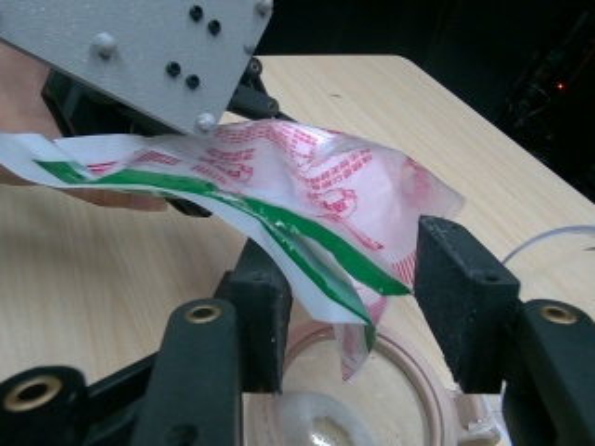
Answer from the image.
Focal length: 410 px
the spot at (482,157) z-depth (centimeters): 50
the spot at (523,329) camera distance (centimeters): 7
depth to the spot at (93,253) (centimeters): 28
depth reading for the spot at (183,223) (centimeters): 32
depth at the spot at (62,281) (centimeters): 26
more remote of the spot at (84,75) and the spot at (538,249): spot at (538,249)
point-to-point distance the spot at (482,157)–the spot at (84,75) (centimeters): 48
